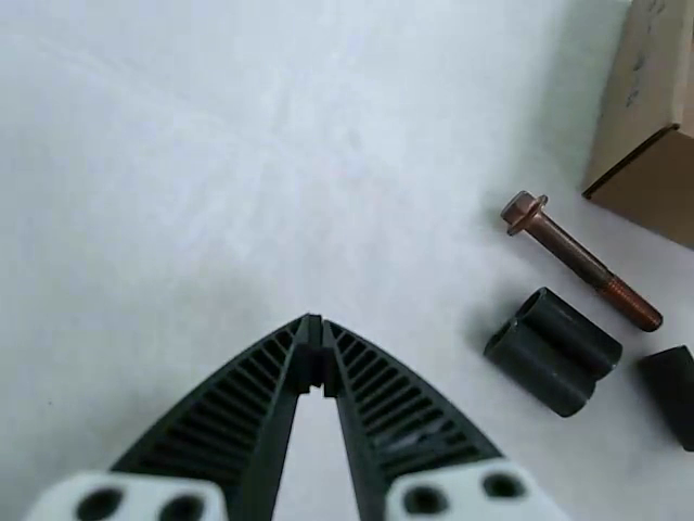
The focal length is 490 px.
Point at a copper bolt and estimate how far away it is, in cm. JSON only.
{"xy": [524, 214], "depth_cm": 18.7}
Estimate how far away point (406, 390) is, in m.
0.100
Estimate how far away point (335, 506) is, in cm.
15.0
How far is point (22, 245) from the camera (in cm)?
16.8
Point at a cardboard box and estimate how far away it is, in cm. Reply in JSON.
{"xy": [640, 176], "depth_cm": 19.1}
